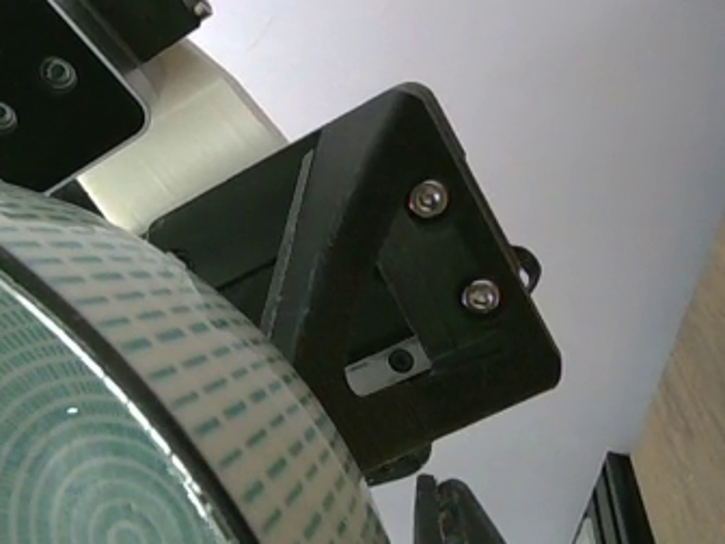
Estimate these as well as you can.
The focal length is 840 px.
depth of the point at column 370, row 50
Options: 0.73 meters | 1.11 meters
-> 0.73 meters
is the point at column 74, row 29 closer than 0.08 meters to the camera
Options: Yes | No
-> No
What depth would a depth sensor at the camera report for the point at column 50, row 260?
Options: 0.51 meters | 0.13 meters | 0.06 meters | 0.25 meters
-> 0.06 meters
Distance between the point at column 50, row 260 and the point at column 74, row 29 please
Options: 0.13 meters | 0.06 meters
-> 0.13 meters
